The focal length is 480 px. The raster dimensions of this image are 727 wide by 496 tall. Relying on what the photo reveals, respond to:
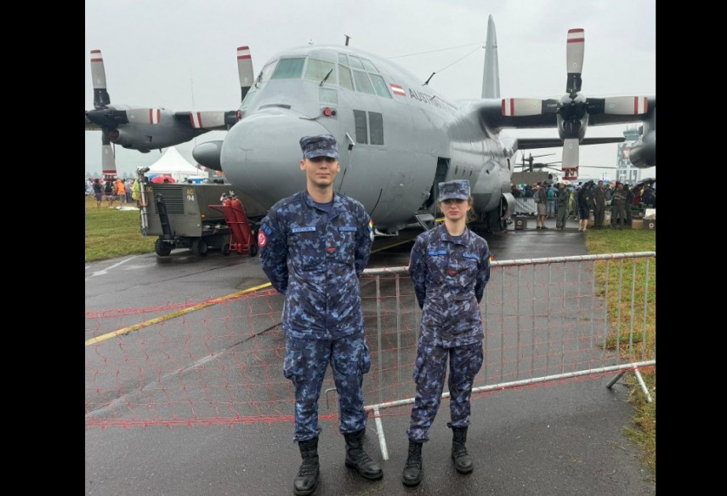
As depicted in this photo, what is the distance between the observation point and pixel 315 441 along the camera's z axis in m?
3.07

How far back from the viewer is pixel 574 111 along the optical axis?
14477 millimetres

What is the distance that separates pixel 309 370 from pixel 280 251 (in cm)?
80

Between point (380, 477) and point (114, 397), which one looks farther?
point (114, 397)

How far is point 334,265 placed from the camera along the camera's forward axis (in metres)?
3.09

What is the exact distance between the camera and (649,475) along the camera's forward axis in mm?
2996

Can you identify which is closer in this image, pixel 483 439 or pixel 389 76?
pixel 483 439

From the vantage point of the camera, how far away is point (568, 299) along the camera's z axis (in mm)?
7520

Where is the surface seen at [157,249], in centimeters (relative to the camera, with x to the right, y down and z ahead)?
(-553, 5, 1299)

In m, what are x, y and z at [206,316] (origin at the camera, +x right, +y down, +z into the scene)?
(-2.26, 0.99, 6.93)

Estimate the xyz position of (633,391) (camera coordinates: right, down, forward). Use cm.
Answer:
(233, 124, 416)

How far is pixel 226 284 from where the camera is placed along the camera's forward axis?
9070 mm

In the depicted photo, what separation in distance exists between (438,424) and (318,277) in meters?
1.61

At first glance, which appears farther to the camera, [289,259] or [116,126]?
[116,126]

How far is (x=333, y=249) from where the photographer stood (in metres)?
3.08

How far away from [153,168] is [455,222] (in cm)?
4120

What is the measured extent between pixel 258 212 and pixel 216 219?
133 cm

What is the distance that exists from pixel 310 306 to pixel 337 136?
5.60 metres

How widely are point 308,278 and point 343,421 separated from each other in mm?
981

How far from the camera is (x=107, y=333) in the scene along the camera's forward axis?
6.20 meters

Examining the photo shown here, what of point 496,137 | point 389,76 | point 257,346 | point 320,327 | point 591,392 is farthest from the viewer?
point 496,137

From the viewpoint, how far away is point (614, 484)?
2.91m

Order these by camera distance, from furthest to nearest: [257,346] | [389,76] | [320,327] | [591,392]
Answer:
[389,76], [257,346], [591,392], [320,327]
